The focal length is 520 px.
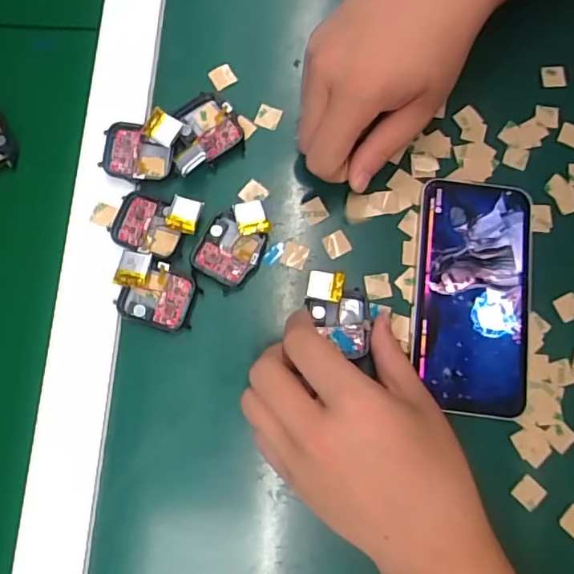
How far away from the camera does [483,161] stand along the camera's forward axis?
1.136 ft

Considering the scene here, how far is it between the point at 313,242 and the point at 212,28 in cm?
16.9

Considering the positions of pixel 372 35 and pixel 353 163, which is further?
pixel 353 163

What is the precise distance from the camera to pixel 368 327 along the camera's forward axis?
30.9cm

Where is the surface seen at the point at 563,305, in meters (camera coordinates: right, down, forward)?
(0.177, 0.012, 0.330)

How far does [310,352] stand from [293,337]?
0.042 ft

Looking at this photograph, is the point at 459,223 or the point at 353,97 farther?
the point at 459,223

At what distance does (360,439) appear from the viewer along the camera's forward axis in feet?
0.78

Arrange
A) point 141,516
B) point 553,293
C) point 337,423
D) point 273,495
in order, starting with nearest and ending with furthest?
1. point 337,423
2. point 273,495
3. point 553,293
4. point 141,516

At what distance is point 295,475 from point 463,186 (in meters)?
0.21

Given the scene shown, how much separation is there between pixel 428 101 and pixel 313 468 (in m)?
0.21

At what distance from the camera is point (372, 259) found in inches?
13.00

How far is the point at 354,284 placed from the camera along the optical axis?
326mm

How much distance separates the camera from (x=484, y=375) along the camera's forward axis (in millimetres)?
308

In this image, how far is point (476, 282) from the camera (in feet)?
1.05

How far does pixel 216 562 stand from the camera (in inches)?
31.70

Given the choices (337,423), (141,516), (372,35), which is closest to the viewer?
(337,423)

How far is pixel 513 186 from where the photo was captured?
33.9 cm

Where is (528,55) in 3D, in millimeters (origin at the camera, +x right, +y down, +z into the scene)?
(170, -163, 363)

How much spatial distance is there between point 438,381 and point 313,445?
0.10 m

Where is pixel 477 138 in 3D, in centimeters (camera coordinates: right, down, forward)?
(12.9, -10.1, 35.0)

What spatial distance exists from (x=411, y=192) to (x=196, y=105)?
154 millimetres

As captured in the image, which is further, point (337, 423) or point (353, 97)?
point (353, 97)
